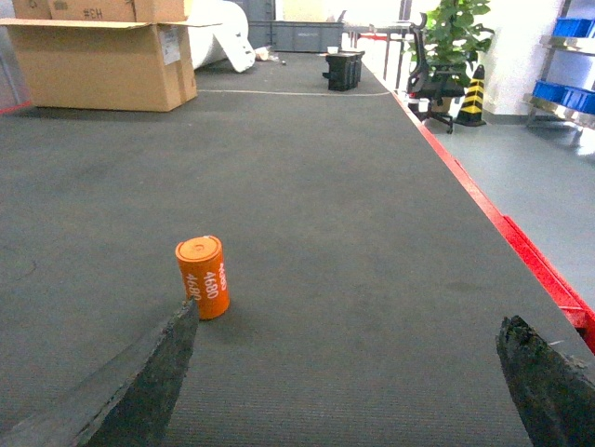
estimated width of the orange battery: 42 millimeters
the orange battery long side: 88 millimeters
